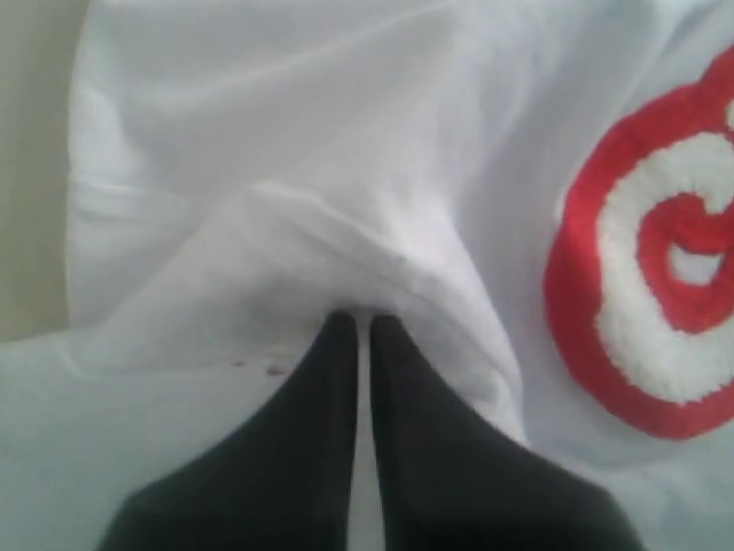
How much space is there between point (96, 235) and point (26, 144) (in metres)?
0.031

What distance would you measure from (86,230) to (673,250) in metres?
0.151

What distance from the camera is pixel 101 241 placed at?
0.439ft

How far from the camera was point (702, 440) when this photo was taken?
15.9 cm

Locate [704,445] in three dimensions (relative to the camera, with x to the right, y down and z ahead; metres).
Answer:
(0.095, 0.054, 0.159)

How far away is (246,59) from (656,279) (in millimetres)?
122

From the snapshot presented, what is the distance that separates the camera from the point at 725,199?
0.505 feet

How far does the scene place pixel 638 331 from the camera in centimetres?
15.2

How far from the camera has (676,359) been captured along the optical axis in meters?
0.155

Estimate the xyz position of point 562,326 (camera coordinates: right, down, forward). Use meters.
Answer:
(0.052, 0.020, 0.150)

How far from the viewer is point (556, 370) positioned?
0.502 feet

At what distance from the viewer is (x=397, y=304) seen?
5.17 inches

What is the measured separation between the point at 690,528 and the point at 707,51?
130mm

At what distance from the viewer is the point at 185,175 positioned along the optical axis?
137mm

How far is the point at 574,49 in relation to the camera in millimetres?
143

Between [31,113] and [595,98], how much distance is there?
0.141 m

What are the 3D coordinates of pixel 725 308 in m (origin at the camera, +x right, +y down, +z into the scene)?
(0.099, 0.016, 0.157)

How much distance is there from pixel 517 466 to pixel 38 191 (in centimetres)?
12.8
